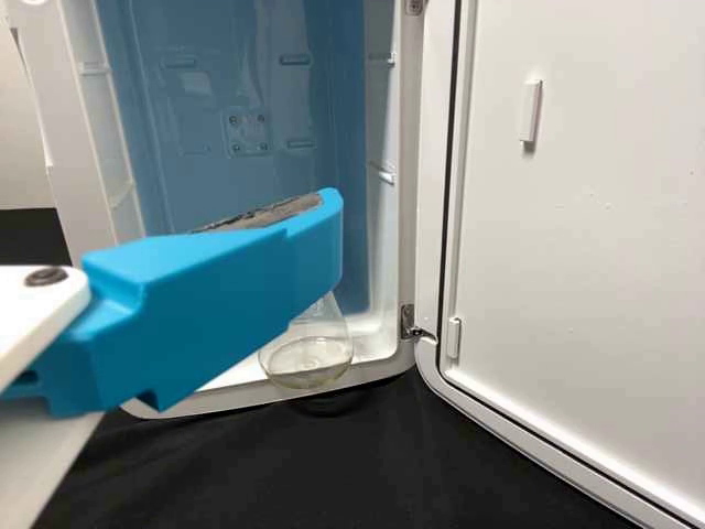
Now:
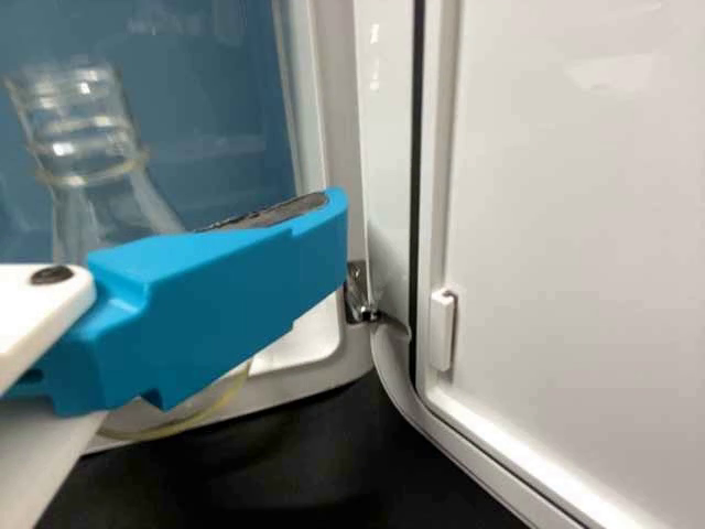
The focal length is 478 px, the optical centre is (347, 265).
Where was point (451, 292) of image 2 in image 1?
[458, 318]
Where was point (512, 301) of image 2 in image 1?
[485, 320]
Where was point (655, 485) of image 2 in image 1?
[544, 397]
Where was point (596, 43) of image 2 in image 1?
[508, 226]
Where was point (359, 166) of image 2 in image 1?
[414, 257]
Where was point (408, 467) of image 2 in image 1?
[435, 413]
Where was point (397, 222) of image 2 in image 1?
[432, 284]
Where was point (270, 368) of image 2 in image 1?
[359, 362]
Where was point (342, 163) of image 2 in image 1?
[405, 256]
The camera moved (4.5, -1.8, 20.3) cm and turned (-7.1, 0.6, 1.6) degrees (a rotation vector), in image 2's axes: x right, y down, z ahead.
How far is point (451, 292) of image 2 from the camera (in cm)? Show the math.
Match in image 1: (458, 318)
Lens distortion: small
Corrected for the turn = (458, 318) rotated by (7.1, -0.6, -1.6) degrees = (453, 255)
Shift in y = 255 - 292 = -37 px
Pixels from centre = 255 - 265 = -10 px
Depth = (focal length × move down - pixels from centre × move ahead) / shift = (478 × (-1.8) - (-10) × 20.3) / (-37) = (-860.4 - (-203)) / (-37) = -657.4 / (-37) = 17.8 cm
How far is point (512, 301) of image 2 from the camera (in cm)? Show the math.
Match in image 1: (485, 320)
Lens distortion: small
Corrected for the turn = (485, 320) rotated by (7.1, -0.6, -1.6) degrees = (479, 257)
Shift in y = 257 - 301 = -44 px
Pixels from centre = 257 - 265 = -8 px
Depth = (focal length × move down - pixels from centre × move ahead) / shift = (478 × (-1.8) - (-8) × 20.3) / (-44) = (-860.4 - (-162.4)) / (-44) = -698 / (-44) = 15.9 cm
